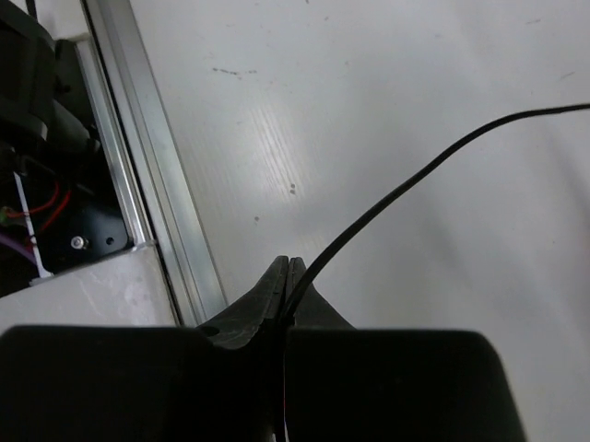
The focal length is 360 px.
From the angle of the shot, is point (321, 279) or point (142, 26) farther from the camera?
point (142, 26)

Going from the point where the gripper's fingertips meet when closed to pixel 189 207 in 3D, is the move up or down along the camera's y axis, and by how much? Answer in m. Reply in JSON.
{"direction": "up", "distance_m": 0.028}

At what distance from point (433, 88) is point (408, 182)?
99 millimetres

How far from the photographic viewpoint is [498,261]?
31.5 cm

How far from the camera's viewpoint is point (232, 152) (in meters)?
0.318

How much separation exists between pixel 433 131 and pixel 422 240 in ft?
0.339

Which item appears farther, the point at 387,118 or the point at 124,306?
the point at 387,118

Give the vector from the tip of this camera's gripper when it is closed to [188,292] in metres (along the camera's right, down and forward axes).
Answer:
(-0.088, 0.042, 0.147)

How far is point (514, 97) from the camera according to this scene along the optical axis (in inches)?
13.56

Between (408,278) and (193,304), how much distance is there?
0.594ft

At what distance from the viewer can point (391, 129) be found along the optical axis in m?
0.330

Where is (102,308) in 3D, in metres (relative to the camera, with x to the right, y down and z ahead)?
(-0.158, 0.071, 0.282)

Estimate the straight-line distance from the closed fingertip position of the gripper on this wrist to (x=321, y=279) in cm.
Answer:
15.9

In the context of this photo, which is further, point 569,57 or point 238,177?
point 569,57

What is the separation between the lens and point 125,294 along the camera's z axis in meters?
0.285

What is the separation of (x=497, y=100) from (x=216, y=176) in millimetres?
273

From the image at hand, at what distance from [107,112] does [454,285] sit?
0.336 metres

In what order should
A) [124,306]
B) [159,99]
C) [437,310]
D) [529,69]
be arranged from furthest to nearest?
1. [529,69]
2. [159,99]
3. [437,310]
4. [124,306]

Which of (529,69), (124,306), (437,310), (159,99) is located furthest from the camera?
(529,69)

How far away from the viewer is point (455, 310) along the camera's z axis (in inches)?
12.01

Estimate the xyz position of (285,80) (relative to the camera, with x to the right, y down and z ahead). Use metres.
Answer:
(-0.016, -0.127, 0.333)

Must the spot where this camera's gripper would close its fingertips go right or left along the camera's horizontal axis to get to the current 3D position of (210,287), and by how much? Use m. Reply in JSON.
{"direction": "left", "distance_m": 0.070}

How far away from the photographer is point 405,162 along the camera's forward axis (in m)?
0.326

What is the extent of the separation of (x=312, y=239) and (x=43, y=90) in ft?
0.690

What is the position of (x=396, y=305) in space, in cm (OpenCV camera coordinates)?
(7.9, 7.3, 30.3)

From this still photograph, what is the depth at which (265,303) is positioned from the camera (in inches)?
3.68

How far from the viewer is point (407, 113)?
33.4cm
